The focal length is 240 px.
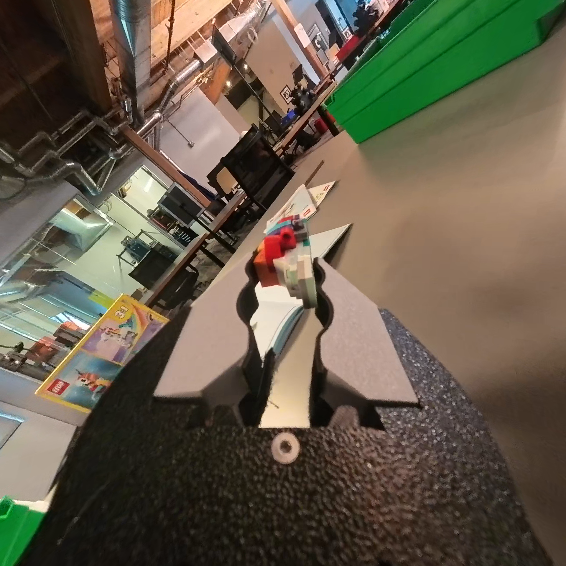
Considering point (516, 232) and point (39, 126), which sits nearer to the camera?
point (516, 232)

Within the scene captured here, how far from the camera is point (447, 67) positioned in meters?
0.306

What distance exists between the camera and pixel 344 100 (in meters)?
0.412

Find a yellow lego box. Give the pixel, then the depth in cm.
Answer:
(101, 358), 41.1 cm

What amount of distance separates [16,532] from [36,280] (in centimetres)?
688.6

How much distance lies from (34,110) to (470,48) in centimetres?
522.5

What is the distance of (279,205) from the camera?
63.7cm

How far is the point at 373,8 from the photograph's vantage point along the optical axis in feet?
10.550

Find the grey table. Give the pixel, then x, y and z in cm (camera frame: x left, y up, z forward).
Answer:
(459, 245), at (-12.7, 2.7, 17.1)

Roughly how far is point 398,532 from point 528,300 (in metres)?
0.139

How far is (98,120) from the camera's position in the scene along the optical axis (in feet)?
12.496

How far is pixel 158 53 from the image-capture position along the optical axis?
4.437m

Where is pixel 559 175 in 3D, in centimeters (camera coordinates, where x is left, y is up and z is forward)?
(-17.6, 6.8, 15.1)

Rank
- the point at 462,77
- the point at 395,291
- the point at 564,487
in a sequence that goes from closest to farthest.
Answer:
the point at 564,487
the point at 395,291
the point at 462,77

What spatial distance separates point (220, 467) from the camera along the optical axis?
0.047m

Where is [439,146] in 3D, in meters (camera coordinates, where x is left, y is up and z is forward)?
(-0.177, 0.154, 0.269)

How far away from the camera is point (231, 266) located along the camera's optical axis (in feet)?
1.940

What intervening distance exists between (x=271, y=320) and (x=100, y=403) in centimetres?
20.6

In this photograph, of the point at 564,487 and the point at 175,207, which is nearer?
the point at 564,487
